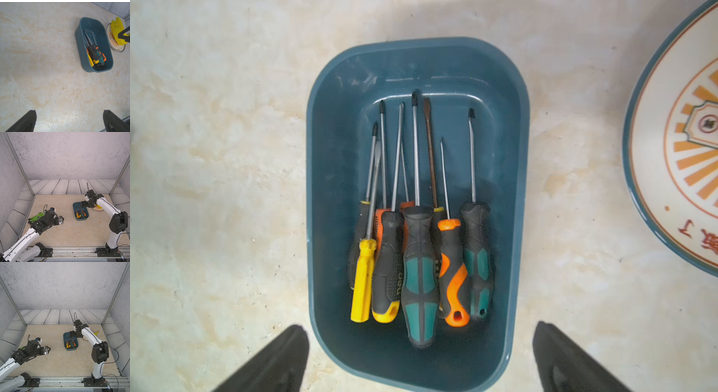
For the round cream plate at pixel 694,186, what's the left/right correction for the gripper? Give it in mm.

right: 202

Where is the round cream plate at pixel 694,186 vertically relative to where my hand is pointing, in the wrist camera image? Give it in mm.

up: 11

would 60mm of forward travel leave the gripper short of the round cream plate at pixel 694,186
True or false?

True.

